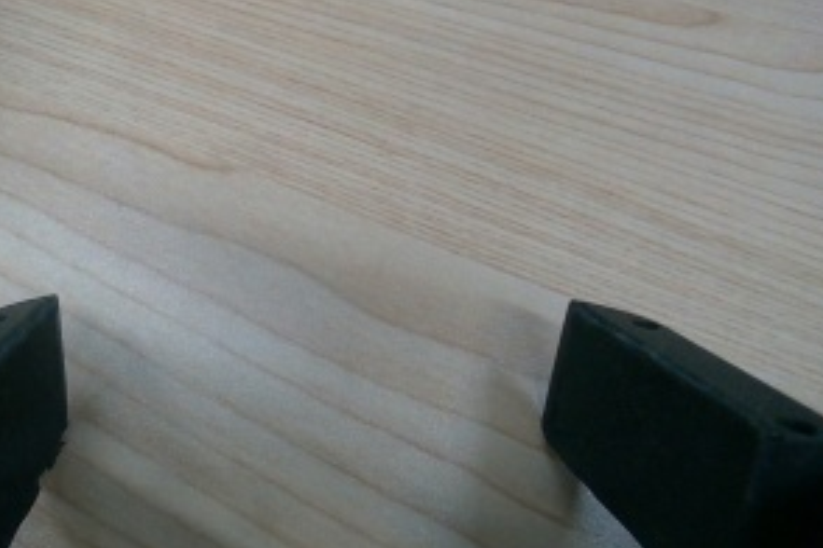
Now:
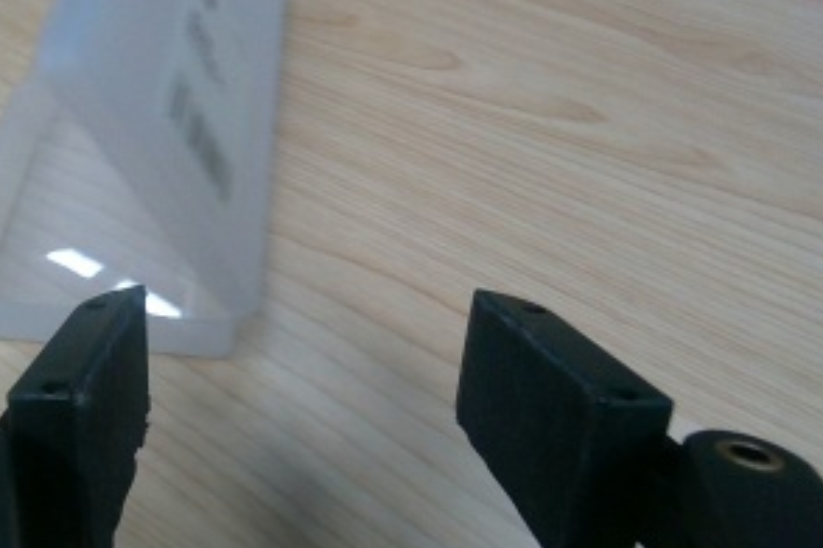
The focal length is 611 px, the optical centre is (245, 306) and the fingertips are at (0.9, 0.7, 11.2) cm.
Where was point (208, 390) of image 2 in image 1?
out of view
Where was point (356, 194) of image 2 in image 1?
[77, 42]
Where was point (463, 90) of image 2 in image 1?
out of view
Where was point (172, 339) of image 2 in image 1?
out of view
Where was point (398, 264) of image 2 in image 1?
[122, 116]
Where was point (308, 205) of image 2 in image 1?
[10, 59]
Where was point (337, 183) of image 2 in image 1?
[52, 31]
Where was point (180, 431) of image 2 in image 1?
out of view
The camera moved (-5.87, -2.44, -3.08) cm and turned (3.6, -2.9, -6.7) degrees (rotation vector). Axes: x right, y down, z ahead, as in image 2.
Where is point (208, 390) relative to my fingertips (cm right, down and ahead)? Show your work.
In image 1: out of view, so can't triangulate
Depth by eye ≈ 14.8 cm
Right of the camera = (x − centre x) × depth ÷ focal length = (208 − 245) × 14.8 ÷ 611 = -0.9 cm
Down from the camera = (y − centre y) × depth ÷ focal length = (390 − 306) × 14.8 ÷ 611 = 2.0 cm
From the fingertips = (right, down, depth) − fingertips = (-0.9, 2.0, 14.8) − (0.9, 0.7, 11.2) = (-1.8, 1.3, 3.6) cm
Between the fingers? no
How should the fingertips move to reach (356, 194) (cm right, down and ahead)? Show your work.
In image 1: (77, 42)
Lens distortion: small
Without the rotation = (77, 42) rotated by (-3.6, 2.9, 6.7) degrees = (142, 74)
Shift in x = 142 − 356 = -214 px
Pixels from centre = 142 − 245 = -103 px
Depth = (focal length × move right − pixels from centre × move ahead) ÷ shift = (611 × (-5.87) − (-103) × (-3.08)) ÷ (-214) = (-3586.57 − 317.24) ÷ (-214) = -3903.81 ÷ (-214) = 18.2 cm
Right of the camera = (x − centre x) × depth ÷ focal length = (356 − 245) × 18.2 ÷ 611 = 3.3 cm
Down from the camera = (y − centre y) × depth ÷ focal length = (194 − 306) × 18.2 ÷ 611 = -3.3 cm
From the fingertips = (right, down, depth) − fingertips = (3.3, -3.3, 18.2) − (0.9, 0.7, 11.2) = (2.4, -4.0, 7.0) cm
Between the fingers? no
